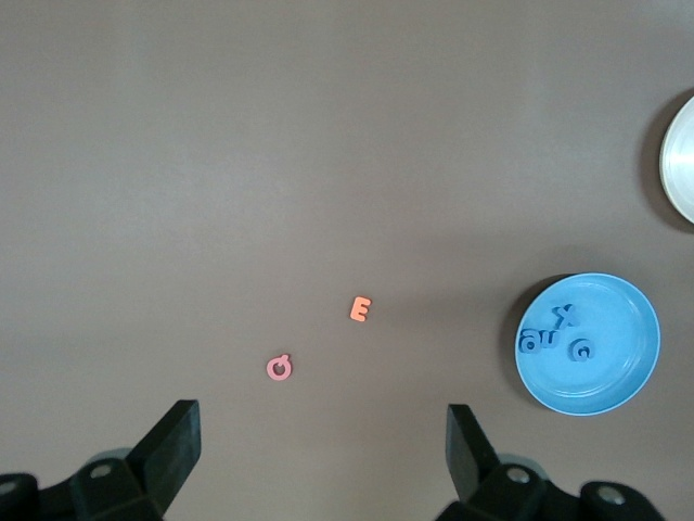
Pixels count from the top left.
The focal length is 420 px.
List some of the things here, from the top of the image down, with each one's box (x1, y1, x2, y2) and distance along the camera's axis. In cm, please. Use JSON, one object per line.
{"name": "blue plate", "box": [515, 274, 660, 416], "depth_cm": 57.8}
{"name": "orange letter", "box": [350, 296, 372, 322], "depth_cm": 56.9}
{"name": "pink letter", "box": [267, 354, 292, 381], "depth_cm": 57.7}

